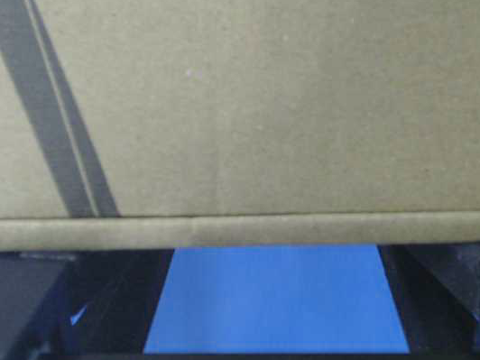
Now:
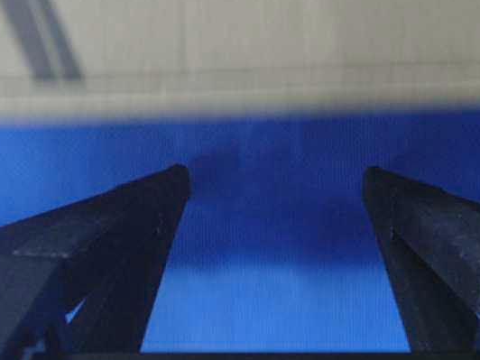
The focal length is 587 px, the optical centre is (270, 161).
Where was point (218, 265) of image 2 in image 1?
[242, 248]
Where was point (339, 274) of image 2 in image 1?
[318, 257]
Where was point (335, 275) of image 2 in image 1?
[315, 258]
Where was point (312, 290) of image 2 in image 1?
[301, 266]
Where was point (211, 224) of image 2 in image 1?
hidden
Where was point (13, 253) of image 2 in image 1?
on the gripper
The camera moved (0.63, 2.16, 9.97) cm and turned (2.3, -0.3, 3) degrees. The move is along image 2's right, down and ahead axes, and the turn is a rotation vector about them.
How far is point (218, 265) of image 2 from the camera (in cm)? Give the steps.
Match in image 1: (242, 248)
Lens distortion: small
Corrected for the turn = (242, 248) rotated by (-2.3, 0.3, -3) degrees = (250, 273)
Parallax in x = 250 - 218 = 32 px
Pixels from centre = 250 - 270 = -20 px
Depth = (focal length * move right - pixels from centre * move ahead) / parallax = (587 * 0.63 - (-20) * 9.97) / 32 = (369.81 - (-199.4)) / 32 = 569.21 / 32 = 17.8 cm
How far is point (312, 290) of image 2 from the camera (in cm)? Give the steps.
Match in image 1: (301, 266)
Lens distortion: small
Corrected for the turn = (301, 266) rotated by (-2.3, 0.3, -3) degrees = (310, 289)
Parallax in x = 310 - 312 = -2 px, too small to triangulate
Depth by eye ≈ 18.0 cm
